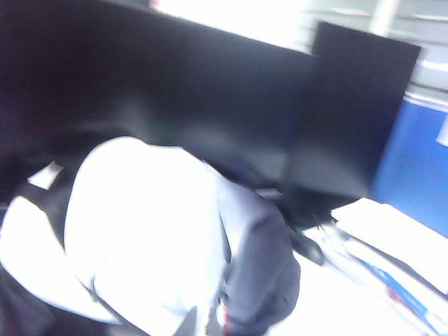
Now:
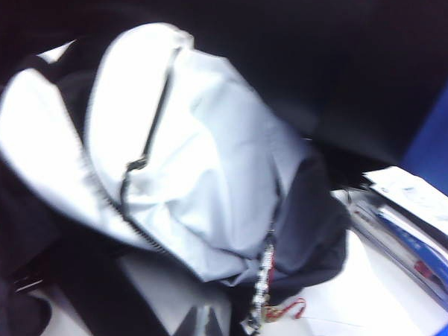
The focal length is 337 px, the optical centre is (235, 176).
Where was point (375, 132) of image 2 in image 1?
[336, 174]
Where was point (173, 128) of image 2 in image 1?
[131, 223]
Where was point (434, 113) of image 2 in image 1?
[391, 147]
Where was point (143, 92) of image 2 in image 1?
[106, 200]
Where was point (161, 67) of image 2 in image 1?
[120, 176]
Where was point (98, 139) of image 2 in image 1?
[73, 245]
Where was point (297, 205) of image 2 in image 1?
[252, 261]
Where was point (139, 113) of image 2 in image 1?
[103, 218]
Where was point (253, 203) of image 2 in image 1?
[203, 270]
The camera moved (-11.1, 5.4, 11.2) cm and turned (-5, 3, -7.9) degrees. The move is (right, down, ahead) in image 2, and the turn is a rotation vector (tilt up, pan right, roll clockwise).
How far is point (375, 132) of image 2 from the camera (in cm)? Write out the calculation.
Same point in image 1: (336, 174)
Lens distortion: small
Corrected for the turn = (336, 174) rotated by (5, -3, 7.9) degrees = (319, 157)
Parallax in x = 319 - 375 = -56 px
Pixels from centre = 319 - 235 = 84 px
Depth = (focal length * move right - pixels from centre * move ahead) / parallax = (337 * (-11.1) - 84 * 11.2) / (-56) = (-3740.7 - 940.8) / (-56) = -4681.5 / (-56) = 83.6 cm
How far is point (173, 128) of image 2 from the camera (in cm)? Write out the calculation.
Same point in image 1: (131, 223)
Lens distortion: small
Corrected for the turn = (131, 223) rotated by (5, -3, 7.9) degrees = (109, 178)
Parallax in x = 109 - 173 = -64 px
Pixels from centre = 109 - 235 = -126 px
Depth = (focal length * move right - pixels from centre * move ahead) / parallax = (337 * (-11.1) - (-126) * 11.2) / (-64) = (-3740.7 - (-1411.2)) / (-64) = -2329.5 / (-64) = 36.4 cm
